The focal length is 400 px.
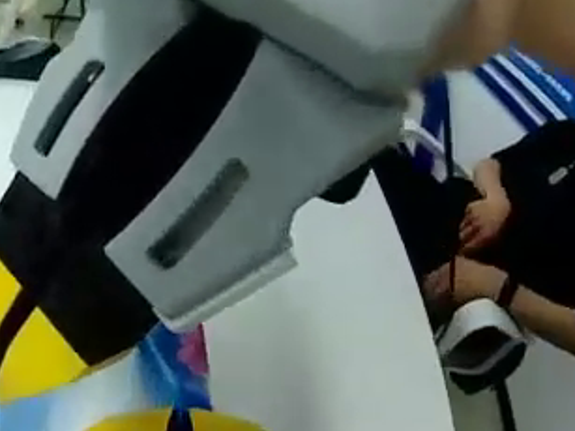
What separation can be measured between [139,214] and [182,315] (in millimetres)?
24

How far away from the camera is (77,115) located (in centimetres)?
7.5

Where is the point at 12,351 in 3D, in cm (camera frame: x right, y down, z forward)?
(-6.7, 3.5, 7.7)

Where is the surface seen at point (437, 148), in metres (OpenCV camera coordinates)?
(0.405, -0.171, 0.987)

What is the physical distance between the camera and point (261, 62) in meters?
0.07

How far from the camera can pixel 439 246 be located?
0.74m

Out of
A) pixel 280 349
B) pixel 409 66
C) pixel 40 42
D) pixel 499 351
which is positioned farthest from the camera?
pixel 499 351

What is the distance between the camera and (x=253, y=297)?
0.902 ft

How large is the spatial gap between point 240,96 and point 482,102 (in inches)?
76.43

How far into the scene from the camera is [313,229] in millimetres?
349

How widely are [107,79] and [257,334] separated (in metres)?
0.21

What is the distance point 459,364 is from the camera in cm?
84.1

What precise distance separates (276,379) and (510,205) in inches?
26.44

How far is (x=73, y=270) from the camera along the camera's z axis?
0.249 ft

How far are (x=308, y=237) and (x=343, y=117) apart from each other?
272 mm

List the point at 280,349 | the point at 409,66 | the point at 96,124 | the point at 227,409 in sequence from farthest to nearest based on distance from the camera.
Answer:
the point at 280,349
the point at 227,409
the point at 96,124
the point at 409,66

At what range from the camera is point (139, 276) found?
74mm

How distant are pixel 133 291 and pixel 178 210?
1.9cm

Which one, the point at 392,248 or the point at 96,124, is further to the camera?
the point at 392,248

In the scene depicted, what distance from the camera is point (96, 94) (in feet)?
0.24

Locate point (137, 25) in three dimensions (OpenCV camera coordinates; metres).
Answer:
(-0.030, -0.041, 0.073)

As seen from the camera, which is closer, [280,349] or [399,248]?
[280,349]

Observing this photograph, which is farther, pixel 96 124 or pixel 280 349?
pixel 280 349
